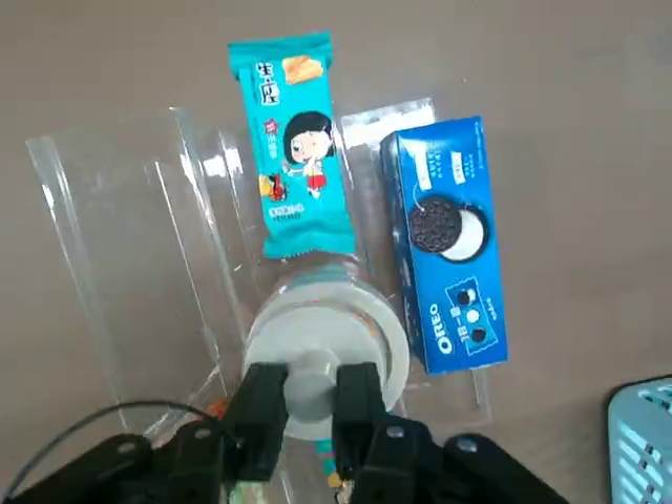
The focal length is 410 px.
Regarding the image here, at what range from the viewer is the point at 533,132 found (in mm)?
360

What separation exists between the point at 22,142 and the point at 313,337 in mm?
332

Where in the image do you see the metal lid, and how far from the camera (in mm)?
[327, 352], 149 mm

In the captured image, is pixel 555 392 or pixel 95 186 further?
pixel 555 392

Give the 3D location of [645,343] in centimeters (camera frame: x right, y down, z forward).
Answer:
(30.2, 8.6, 39.7)

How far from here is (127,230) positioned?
346 mm

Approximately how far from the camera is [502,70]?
1.150ft

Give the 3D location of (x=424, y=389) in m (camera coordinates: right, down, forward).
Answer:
(0.081, 0.126, 0.386)

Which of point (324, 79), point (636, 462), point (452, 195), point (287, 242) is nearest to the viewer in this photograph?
point (324, 79)

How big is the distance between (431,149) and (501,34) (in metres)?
0.162

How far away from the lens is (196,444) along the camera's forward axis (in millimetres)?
95

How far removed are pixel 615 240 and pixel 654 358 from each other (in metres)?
0.129

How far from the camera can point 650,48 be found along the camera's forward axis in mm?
357

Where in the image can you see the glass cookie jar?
(316, 275)

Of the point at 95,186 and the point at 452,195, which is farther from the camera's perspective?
the point at 95,186

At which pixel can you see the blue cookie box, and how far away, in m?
[450,242], 0.280 m

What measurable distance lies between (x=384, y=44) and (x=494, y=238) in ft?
0.621

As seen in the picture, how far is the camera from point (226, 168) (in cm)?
34.5

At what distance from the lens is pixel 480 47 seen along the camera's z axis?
346 millimetres

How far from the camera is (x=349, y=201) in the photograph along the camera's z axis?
13.98 inches
